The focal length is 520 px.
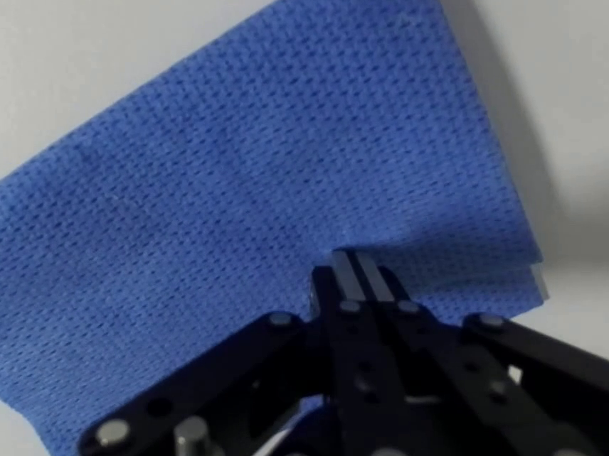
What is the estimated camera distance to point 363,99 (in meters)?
0.15

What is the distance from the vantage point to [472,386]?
99 millimetres

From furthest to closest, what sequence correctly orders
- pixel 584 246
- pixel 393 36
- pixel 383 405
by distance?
1. pixel 584 246
2. pixel 393 36
3. pixel 383 405

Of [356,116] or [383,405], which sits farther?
[356,116]

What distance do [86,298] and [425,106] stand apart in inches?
4.81

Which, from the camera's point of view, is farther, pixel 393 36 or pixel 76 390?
pixel 76 390

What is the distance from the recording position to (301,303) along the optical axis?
0.592 feet

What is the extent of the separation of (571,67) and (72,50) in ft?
0.49

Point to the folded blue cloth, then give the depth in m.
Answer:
(191, 204), 0.158 m

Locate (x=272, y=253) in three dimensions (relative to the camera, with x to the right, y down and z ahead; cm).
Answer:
(-1.0, 0.8, 16.8)

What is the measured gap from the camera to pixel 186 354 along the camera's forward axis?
0.18 m

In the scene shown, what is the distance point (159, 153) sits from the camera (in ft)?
0.49

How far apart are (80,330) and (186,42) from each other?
10.1cm

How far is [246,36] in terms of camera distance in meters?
0.14

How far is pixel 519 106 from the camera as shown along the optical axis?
0.556ft

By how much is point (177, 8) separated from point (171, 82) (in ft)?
0.07

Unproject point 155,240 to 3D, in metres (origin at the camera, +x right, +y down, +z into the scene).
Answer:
(-0.047, 0.004, 0.162)

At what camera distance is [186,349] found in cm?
18.3
